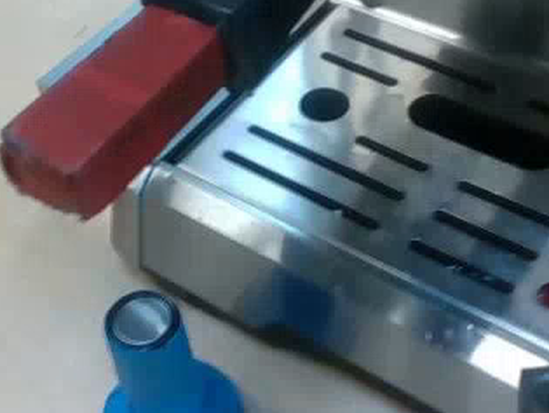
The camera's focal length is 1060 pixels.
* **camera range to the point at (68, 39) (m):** 0.54
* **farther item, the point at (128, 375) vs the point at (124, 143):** point at (128, 375)
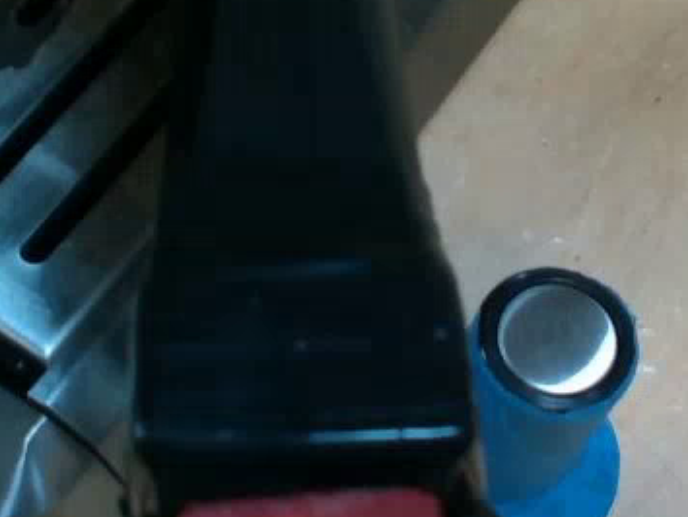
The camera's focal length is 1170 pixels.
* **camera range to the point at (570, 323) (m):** 0.18
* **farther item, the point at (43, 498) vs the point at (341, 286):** point at (43, 498)
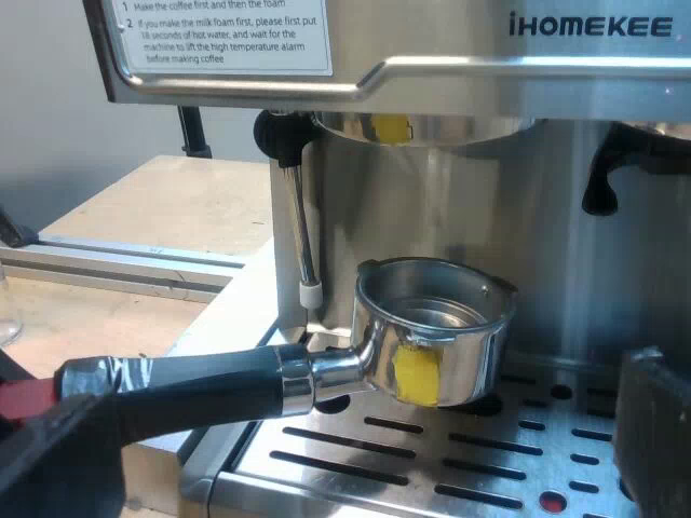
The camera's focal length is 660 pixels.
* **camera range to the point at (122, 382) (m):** 0.22
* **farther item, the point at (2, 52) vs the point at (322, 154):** point at (2, 52)
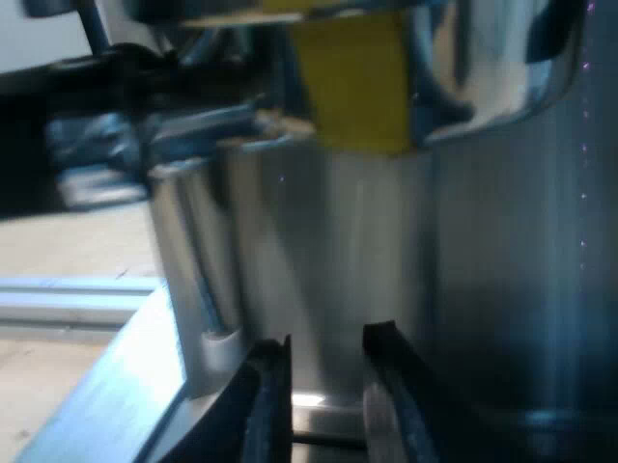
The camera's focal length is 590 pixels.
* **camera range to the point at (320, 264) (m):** 0.19
